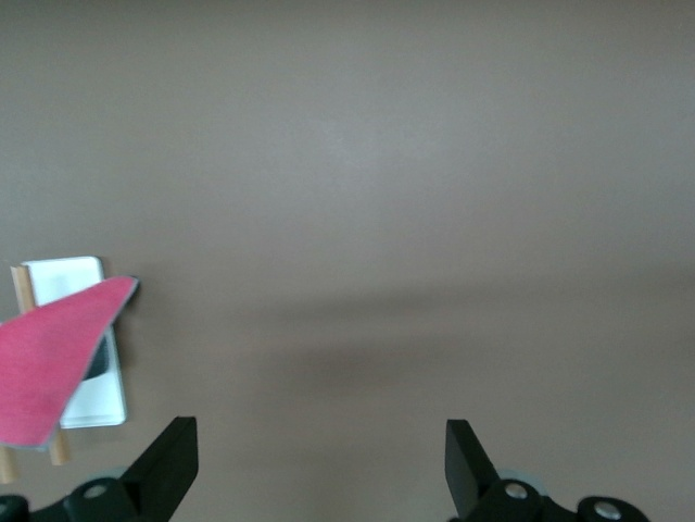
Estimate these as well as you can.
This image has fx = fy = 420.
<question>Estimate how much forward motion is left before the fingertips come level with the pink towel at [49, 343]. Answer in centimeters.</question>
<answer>Approx. 29.9cm</answer>
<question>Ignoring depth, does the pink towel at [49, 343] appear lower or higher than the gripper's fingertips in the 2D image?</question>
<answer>Higher</answer>
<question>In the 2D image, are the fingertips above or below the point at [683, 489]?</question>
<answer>Above</answer>
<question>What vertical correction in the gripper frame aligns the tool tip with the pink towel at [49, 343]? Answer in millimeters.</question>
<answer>Down: 51mm</answer>
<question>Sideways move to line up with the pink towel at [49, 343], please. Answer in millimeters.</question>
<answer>Left: 328mm</answer>
